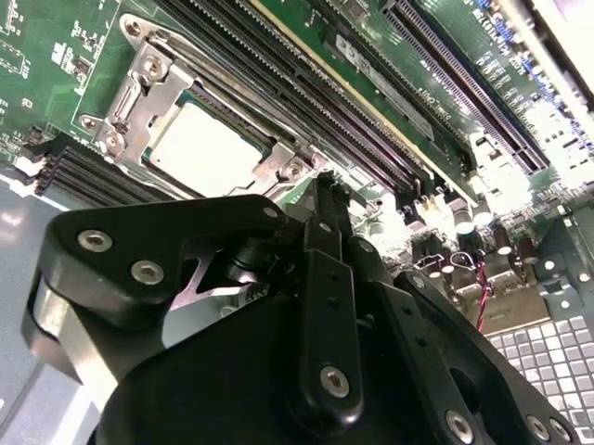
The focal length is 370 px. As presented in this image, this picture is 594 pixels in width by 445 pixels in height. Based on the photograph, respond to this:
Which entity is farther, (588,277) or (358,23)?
(588,277)

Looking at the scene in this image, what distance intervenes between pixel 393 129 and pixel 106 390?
0.319 ft

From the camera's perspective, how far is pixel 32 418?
157 mm

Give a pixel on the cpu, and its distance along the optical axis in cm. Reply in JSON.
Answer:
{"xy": [209, 148], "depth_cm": 15.9}

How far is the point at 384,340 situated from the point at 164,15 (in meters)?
0.127

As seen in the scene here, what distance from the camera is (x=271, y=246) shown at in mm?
106

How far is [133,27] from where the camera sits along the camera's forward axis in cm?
13.1

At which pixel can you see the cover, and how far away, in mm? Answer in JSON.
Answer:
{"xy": [152, 88], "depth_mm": 141}

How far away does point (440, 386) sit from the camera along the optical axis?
71mm

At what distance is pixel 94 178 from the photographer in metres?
0.188

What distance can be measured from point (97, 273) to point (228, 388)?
0.031m

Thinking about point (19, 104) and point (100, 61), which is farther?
point (19, 104)

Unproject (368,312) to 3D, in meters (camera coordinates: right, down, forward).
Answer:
(0.019, 0.024, 0.096)

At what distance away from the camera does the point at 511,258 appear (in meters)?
0.182

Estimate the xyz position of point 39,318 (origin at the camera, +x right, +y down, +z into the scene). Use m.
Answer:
(-0.052, 0.020, 0.074)

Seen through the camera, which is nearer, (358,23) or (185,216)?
(185,216)

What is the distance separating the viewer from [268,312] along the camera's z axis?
8.1 cm

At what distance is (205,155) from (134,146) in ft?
0.109

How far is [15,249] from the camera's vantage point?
0.594ft
